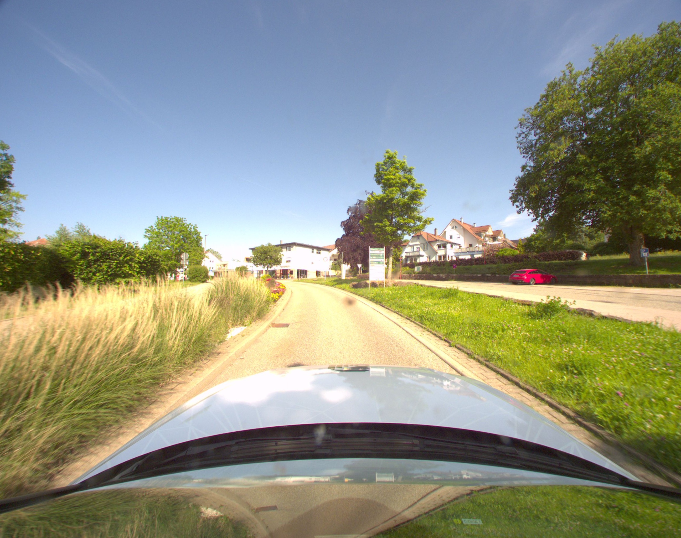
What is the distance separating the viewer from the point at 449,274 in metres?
34.7

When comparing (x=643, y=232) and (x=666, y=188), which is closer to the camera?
(x=666, y=188)

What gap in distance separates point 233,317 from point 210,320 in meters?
2.32

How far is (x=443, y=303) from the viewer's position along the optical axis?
9.10m

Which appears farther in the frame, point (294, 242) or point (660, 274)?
point (294, 242)

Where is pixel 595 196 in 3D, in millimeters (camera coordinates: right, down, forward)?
(19434, -5488, 19813)

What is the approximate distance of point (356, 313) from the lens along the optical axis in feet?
29.0

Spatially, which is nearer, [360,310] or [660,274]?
[360,310]

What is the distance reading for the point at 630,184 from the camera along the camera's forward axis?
778 inches

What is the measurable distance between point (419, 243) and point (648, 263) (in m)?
41.0

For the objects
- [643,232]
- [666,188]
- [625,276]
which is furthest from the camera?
[643,232]

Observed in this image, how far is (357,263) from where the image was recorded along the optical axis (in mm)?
51298

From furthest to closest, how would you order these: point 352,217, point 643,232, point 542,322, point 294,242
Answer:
point 294,242 > point 352,217 > point 643,232 > point 542,322

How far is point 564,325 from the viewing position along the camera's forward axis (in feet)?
15.6

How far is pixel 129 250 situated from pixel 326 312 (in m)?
12.4

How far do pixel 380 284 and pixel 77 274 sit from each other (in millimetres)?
15869

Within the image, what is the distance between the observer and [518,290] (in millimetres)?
17494

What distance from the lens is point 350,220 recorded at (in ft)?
175

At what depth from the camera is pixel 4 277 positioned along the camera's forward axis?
8732 millimetres

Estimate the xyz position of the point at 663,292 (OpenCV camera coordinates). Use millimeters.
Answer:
(17914, 1389, 14356)

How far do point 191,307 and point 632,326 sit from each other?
7.54 m

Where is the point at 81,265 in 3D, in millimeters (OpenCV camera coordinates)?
(-12688, -73, 12251)

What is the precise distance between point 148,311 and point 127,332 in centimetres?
88
